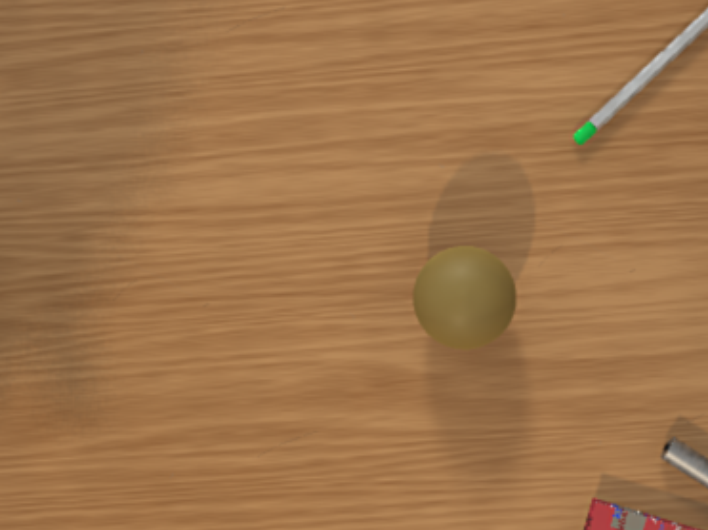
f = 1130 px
How far is the pencil at [655, 67] away from the ball at [464, 298]?
From the pencil at [655, 67] to the ball at [464, 298] it is 17.6 centimetres.
depth from camera for the battery at [705, 471]
Along the camera's viewing axis, the battery at [705, 471] is 61.1 centimetres out.
So how far away from us is the ball at [464, 298] in this picture?
The depth of the ball at [464, 298] is 58.5 centimetres.
Camera distance of pixel [0, 433]?
The range from the camera to pixel [0, 433] is 66.9 centimetres.
Let me check the distance from the battery at [705, 471] to pixel [531, 264].
In the real scene, the battery at [705, 471] and pixel [531, 264] are separated by 15.0 centimetres, point to point.
Distance from camera to the pencil at [655, 67]: does it exceed 86 centimetres? True or false?
False
Estimate how far pixel [491, 300] lies from pixel [336, 336] in the physical scene.
From pixel [336, 336] to pixel [491, 300] it is 10.5 centimetres.
What is the true 3D distance from pixel [0, 433] to pixel [208, 294]?
As the crow flies, pixel [0, 433] to pixel [208, 294] is 14.4 centimetres.
